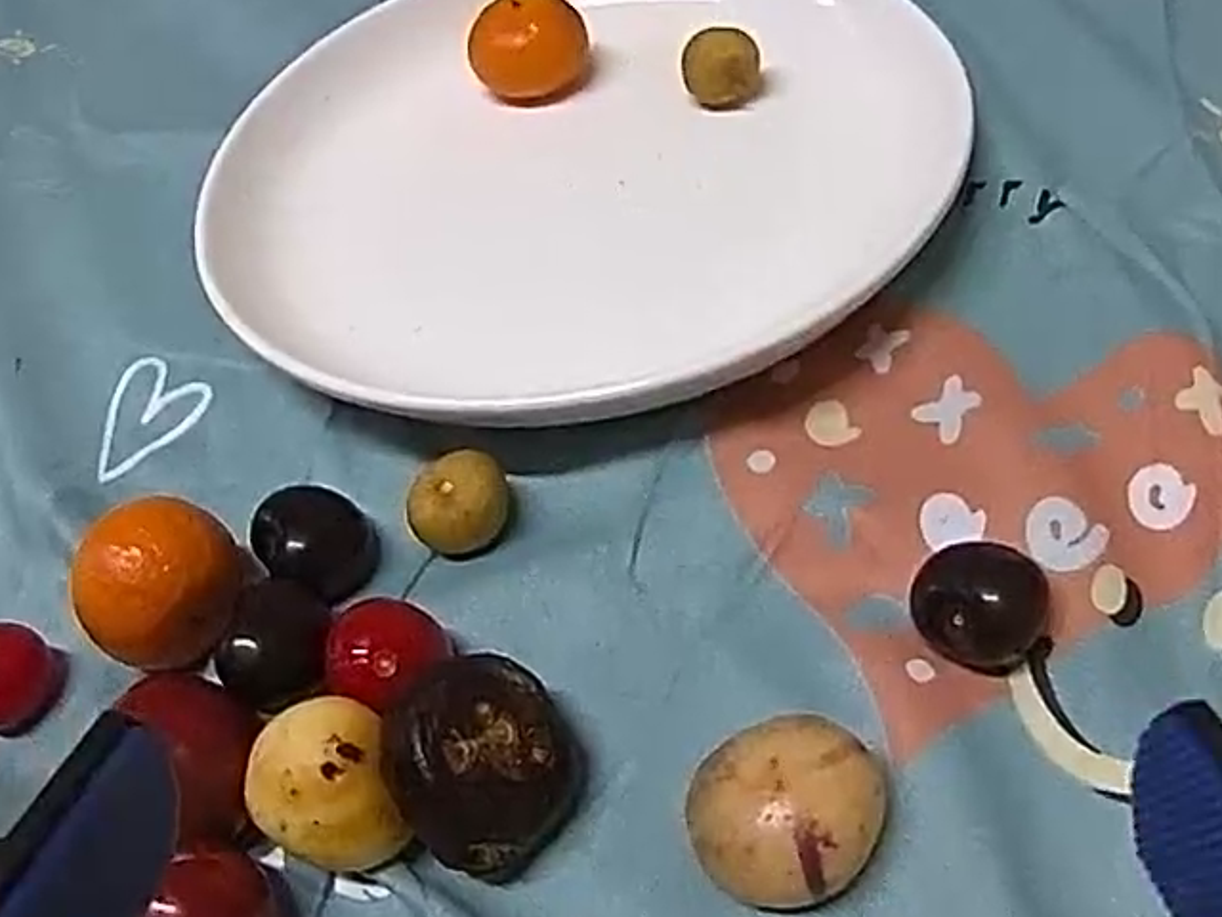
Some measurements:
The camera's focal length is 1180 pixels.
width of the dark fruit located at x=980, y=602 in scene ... 3.2 cm
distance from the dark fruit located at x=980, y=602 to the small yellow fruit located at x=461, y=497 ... 13.0 cm
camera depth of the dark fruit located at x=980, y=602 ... 25.1 cm
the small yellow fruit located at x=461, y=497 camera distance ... 29.4 cm
